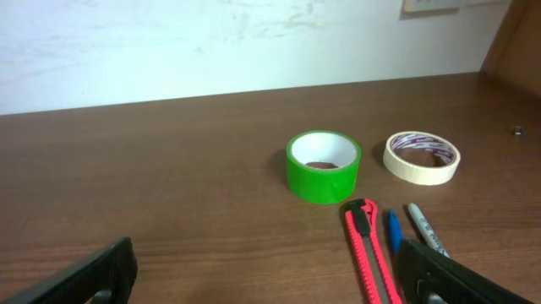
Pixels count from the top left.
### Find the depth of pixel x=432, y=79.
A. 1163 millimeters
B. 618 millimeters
B. 618 millimeters

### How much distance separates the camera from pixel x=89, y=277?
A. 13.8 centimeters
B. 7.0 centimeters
B. 7.0 centimeters

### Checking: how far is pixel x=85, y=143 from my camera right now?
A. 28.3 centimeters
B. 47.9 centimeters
B. 47.9 centimeters

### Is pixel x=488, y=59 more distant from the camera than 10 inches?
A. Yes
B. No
A. Yes

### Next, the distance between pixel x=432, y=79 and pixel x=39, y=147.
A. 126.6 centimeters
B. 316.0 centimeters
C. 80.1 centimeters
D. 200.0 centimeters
C. 80.1 centimeters

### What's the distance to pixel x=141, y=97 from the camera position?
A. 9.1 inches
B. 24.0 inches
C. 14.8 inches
B. 24.0 inches

